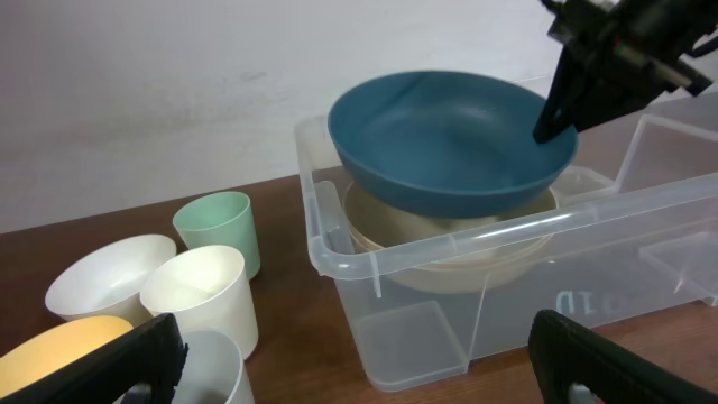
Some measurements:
Q: In which lateral direction, left or right, does the container at (622, 265) sit relative to the gripper? Reply in plain English.
A: I'd say right.
Q: How far forward of the tool tip is the white round bowl at (93, 290), along the tool axis? Reply in plain English.
A: About 9.5in.
Q: Which way should the end effector shift to line up with the white round bowl at (93, 290), left or right? Reply in plain English.
A: Left, I think.
Q: To grab the blue bowl at (440, 150), do I steer left or right? Reply in plain English.
A: My answer: right.
Q: I need the approach-axis distance from the fingertips to the blue bowl at (440, 150). Reply in plain English.
A: 10.8in in the pointing direction.
